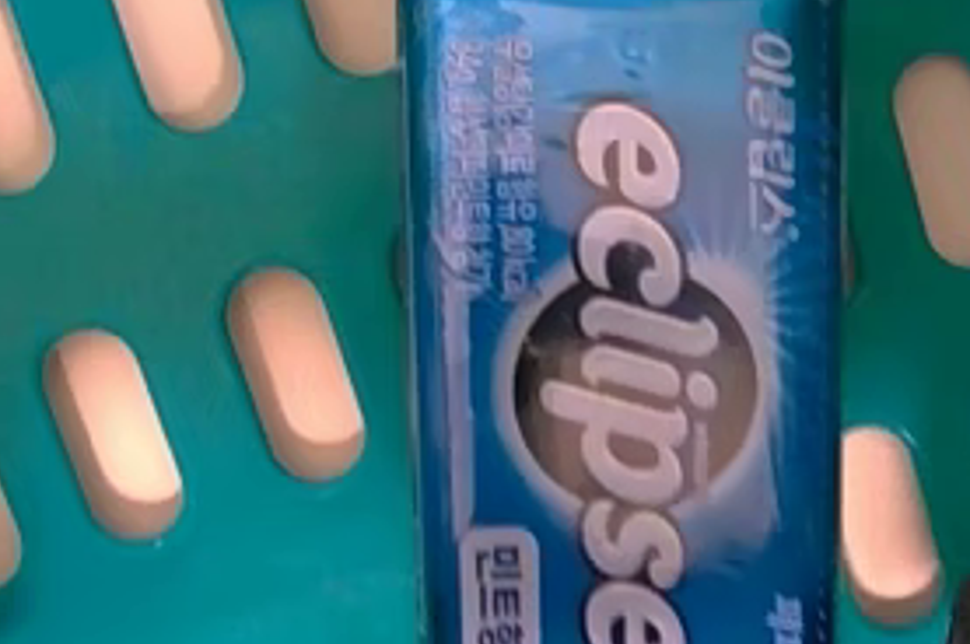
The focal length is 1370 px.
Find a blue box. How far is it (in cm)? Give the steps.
Position in the image: (628, 85)
Edges: (414, 409), (838, 401)
Apparent size = sqrt((838 - 414)^2 + (409 - 401)^2) = 424 px
Real size: about 3.6 cm
Depth = focal length * real size / apparent size = 1370 * 3.6 / 424 = 11.6 cm
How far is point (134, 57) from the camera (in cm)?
13.7
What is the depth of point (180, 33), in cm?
13.7
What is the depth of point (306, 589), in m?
0.146
